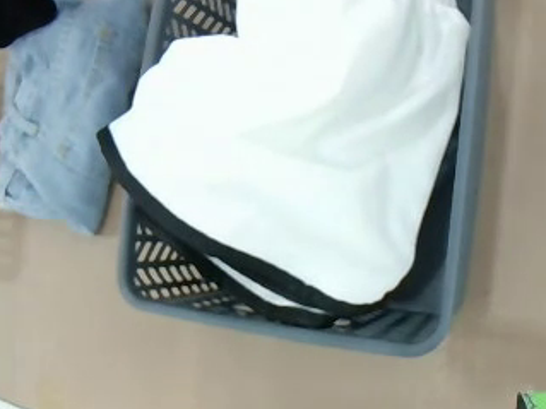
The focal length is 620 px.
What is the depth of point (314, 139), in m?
0.336
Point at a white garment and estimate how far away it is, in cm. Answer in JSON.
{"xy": [290, 136], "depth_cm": 33.1}
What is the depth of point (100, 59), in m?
0.488
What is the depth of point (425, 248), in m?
0.450
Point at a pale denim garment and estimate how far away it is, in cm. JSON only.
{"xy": [72, 71], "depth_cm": 49.4}
